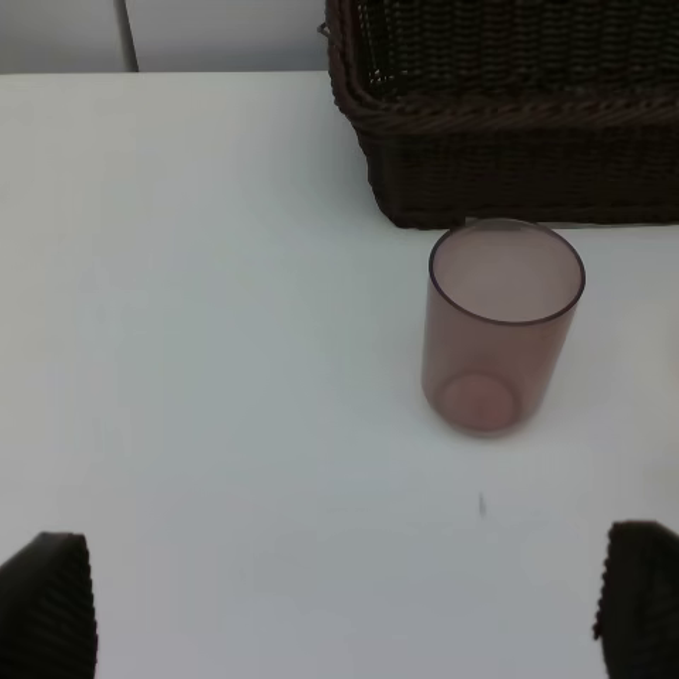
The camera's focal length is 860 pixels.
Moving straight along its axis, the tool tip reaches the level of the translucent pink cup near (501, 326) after 23.4 cm.
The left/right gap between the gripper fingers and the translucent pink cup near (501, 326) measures 7.3 cm to the right.
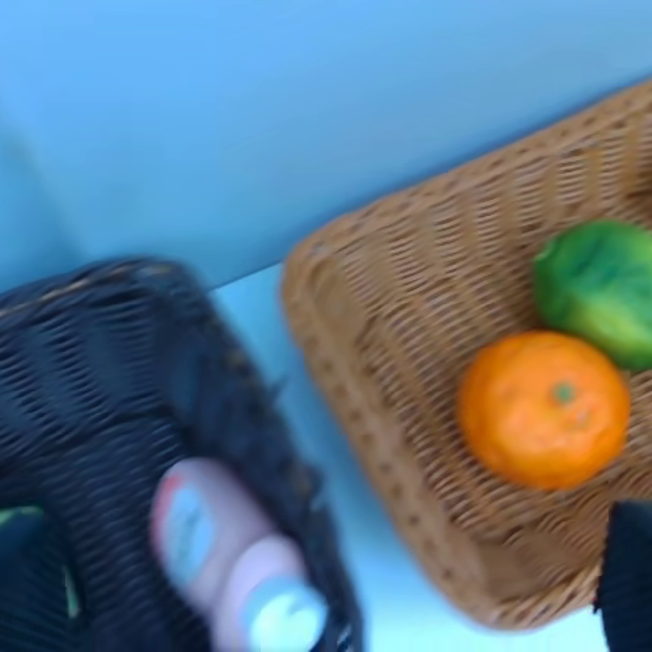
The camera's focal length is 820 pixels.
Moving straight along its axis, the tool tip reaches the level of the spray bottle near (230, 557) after 14.1 cm.
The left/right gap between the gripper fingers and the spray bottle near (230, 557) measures 3.2 cm to the left.
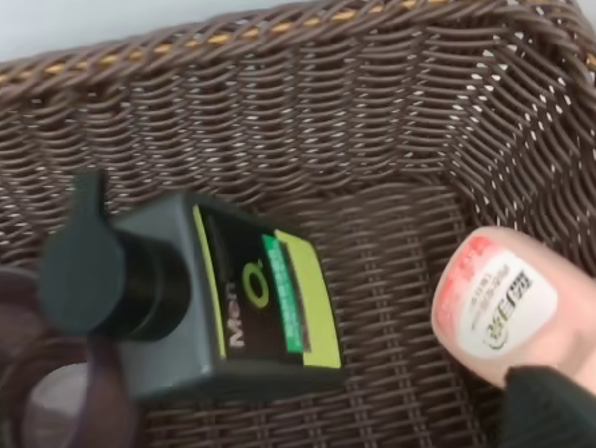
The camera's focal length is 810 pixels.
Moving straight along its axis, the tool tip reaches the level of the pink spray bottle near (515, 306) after 13.7 cm.
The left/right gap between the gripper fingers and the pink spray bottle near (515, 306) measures 9.6 cm to the right.
